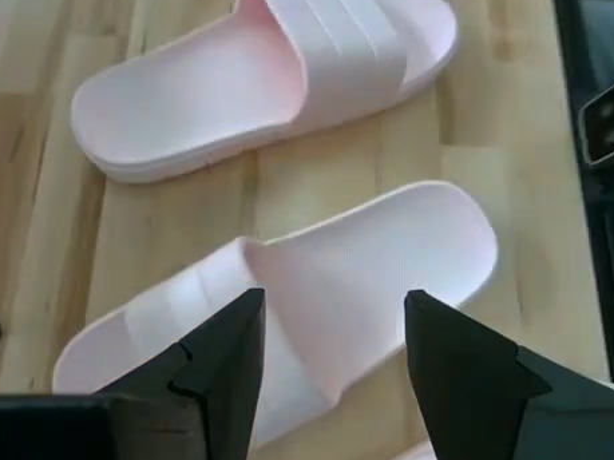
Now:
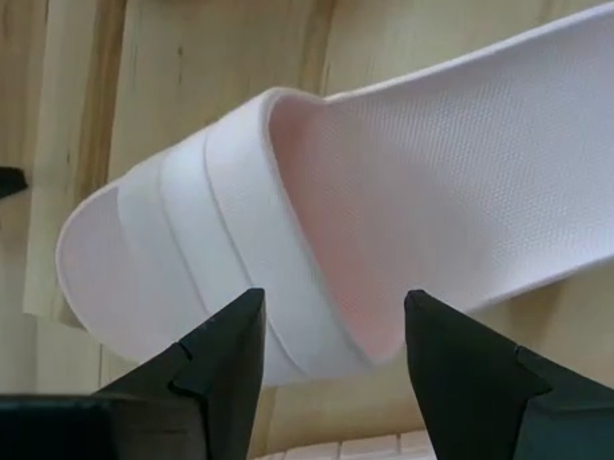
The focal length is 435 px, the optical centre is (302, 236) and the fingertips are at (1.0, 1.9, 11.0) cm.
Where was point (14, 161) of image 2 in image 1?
out of view
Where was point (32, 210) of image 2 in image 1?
[5, 356]
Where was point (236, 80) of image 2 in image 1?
[191, 242]
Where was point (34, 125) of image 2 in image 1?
[14, 281]
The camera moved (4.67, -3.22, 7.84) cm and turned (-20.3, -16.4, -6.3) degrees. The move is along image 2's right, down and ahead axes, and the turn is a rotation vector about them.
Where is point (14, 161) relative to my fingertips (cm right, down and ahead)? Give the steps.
Same point in image 1: out of view, so can't triangulate
Estimated depth ≈ 23.9 cm
Right of the camera ≈ -16.1 cm
Down from the camera ≈ -4.2 cm
From the fingertips = (right, down, depth) - fingertips = (-16.1, -4.2, 23.9) - (1.0, 1.9, 11.0) = (-17.1, -6.1, 12.9) cm
If I closed now, would that point be between the fingertips? no
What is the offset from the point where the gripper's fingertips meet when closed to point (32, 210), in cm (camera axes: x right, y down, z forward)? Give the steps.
Same point in image 1: (5, 356)
Lens distortion: small
Without the rotation = (5, 356) rotated by (20.3, 16.4, 6.3) degrees = (164, 171)
Disparity in x = 164 - 32 = 132 px
Pixels from centre = 164 - 302 = -138 px
Depth = (focal length × move right - pixels from centre × move ahead) / disparity = (435 × 4.67 - (-138) × 7.84) / 132 = (2031.45 - (-1081.92)) / 132 = 3113.37 / 132 = 23.6 cm
Right of the camera ≈ -14.8 cm
Down from the camera ≈ -1.4 cm
From the fingertips = (right, down, depth) - fingertips = (-14.8, -1.4, 23.6) - (1.0, 1.9, 11.0) = (-15.8, -3.3, 12.6) cm
If I closed now, would that point be between the fingertips? no
